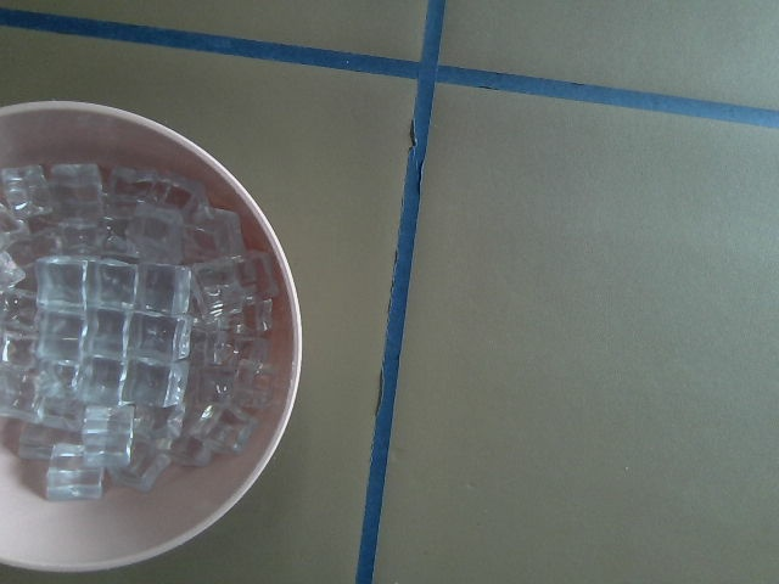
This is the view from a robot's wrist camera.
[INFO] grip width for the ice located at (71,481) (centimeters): 3
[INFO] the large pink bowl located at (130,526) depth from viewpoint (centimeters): 27
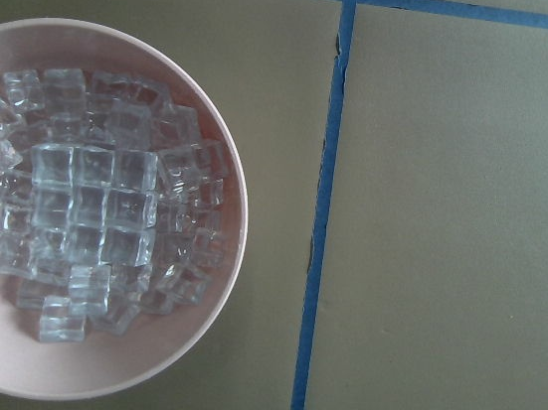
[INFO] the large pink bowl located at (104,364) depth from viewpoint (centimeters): 27
